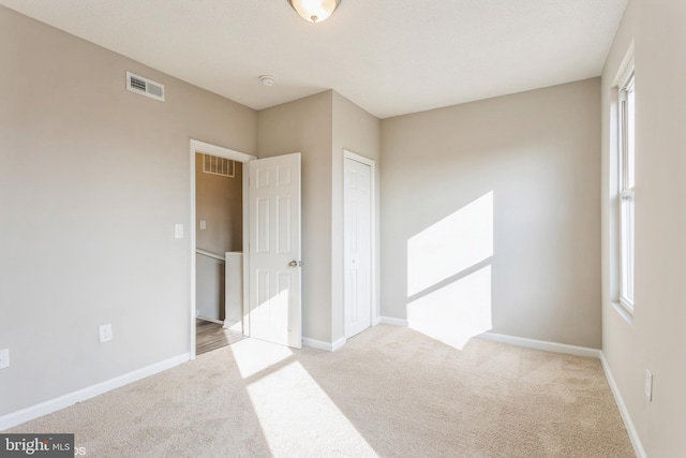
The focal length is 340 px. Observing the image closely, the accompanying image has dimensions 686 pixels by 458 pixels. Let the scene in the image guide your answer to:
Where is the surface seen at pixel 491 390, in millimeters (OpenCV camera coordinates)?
(1106, 1206, 2498)

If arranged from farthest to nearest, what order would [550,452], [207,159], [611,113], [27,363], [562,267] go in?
1. [207,159]
2. [562,267]
3. [611,113]
4. [27,363]
5. [550,452]

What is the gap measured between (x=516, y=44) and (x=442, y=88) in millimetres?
870

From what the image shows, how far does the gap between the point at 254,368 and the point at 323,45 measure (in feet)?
8.93

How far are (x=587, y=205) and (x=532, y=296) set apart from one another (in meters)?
1.01

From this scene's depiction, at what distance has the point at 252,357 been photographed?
319cm

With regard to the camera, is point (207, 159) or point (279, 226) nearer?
point (279, 226)

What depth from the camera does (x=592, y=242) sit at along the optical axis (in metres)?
3.10

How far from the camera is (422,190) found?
400 cm

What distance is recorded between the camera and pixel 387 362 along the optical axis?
10.0 feet

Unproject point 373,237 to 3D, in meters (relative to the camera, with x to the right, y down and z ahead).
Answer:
(0.38, 0.11, 4.18)

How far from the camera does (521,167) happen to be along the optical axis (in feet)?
11.2

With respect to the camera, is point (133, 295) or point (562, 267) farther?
point (562, 267)

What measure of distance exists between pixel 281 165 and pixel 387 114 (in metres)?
1.53

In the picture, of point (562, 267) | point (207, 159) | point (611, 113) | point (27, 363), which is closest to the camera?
point (27, 363)

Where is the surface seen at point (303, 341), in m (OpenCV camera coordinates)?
(-0.41, 1.18, 3.52)

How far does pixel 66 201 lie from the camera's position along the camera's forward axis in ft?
7.68

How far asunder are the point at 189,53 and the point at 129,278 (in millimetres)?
1847

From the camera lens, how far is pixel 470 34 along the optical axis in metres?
2.40

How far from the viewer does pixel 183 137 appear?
10.2 ft

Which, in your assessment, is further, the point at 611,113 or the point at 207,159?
the point at 207,159

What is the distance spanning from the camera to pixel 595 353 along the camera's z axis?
3082 millimetres

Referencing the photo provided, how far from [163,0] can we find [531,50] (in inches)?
104
